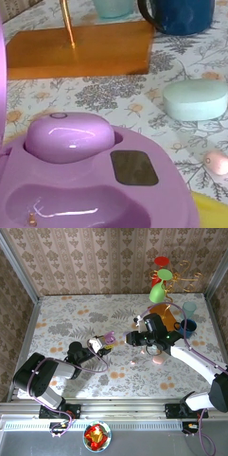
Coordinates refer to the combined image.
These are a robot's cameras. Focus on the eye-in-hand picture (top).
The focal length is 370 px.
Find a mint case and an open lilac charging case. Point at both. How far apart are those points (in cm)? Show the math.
Mint case: pixel (197, 98), depth ≈ 33.1 cm
Open lilac charging case: pixel (88, 218), depth ≈ 6.5 cm
Difference in the image plane ≈ 10.3 cm
Depth difference = 33.1 - 6.5 = 26.6 cm
Distance = √(difference in the image plane² + depth difference²) = √(10.3² + 26.6²) = 28.5 cm
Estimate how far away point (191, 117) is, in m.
0.338
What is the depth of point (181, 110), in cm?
33.6
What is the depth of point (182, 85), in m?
0.352
